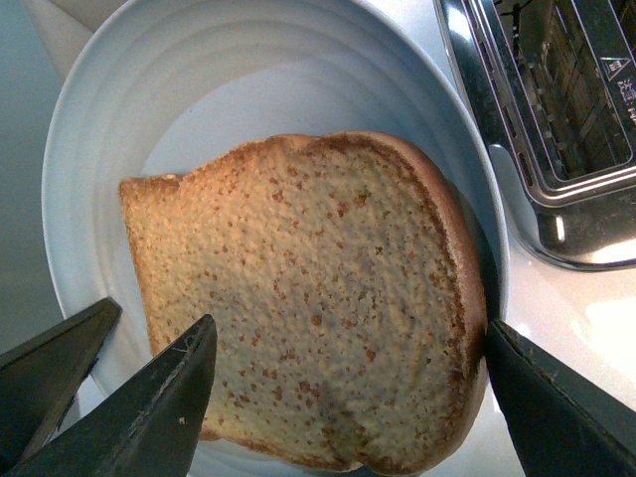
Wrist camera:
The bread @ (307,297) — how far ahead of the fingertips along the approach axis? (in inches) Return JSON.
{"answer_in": 0.9}
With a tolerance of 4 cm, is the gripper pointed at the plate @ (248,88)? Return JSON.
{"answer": false}
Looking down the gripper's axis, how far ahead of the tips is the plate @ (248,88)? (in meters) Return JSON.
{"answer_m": 0.088}
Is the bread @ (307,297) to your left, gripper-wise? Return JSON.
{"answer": true}
